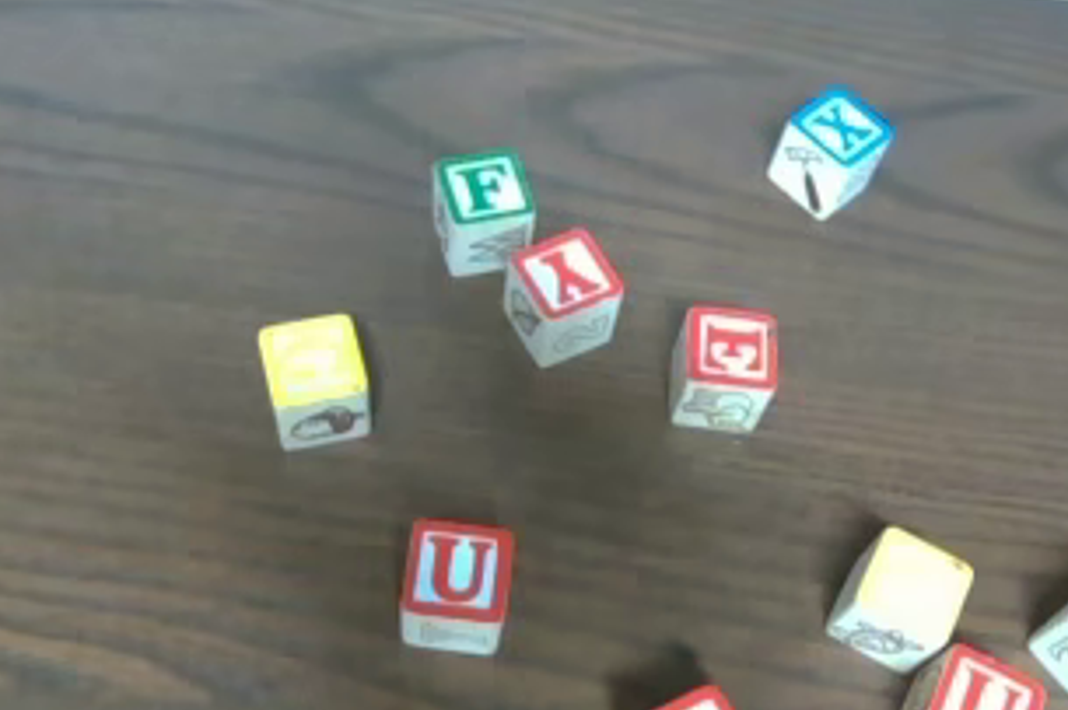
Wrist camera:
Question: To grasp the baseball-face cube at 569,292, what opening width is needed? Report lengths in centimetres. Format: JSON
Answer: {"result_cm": 4}

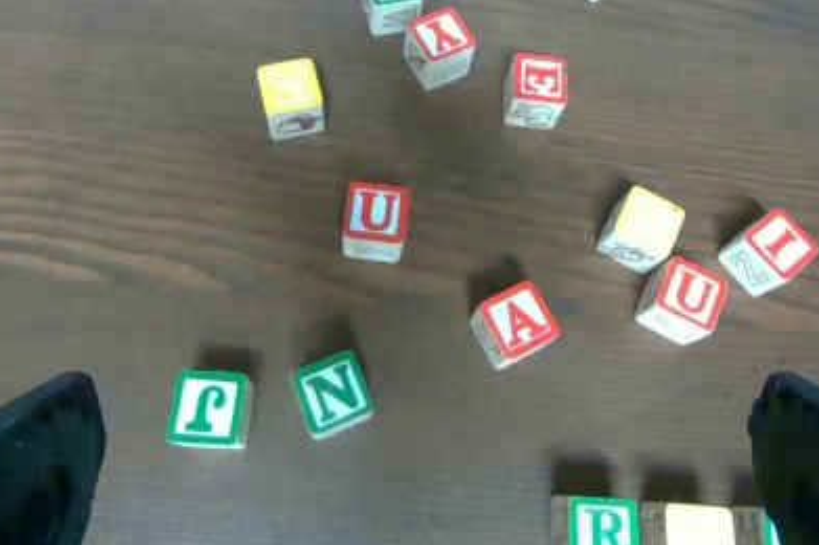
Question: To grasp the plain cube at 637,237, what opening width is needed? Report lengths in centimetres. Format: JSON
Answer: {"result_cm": 3}

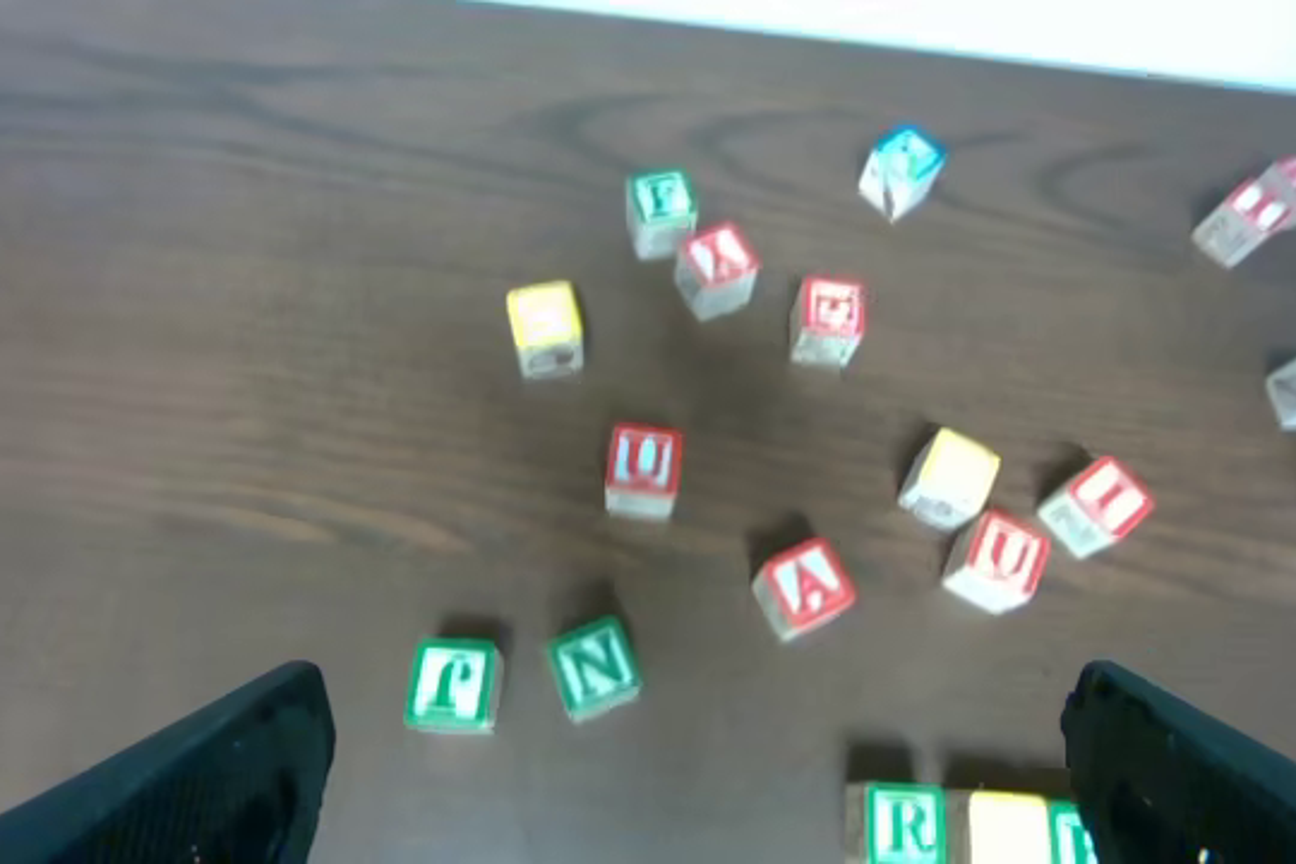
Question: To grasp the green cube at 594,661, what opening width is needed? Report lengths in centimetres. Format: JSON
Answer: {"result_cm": 3}

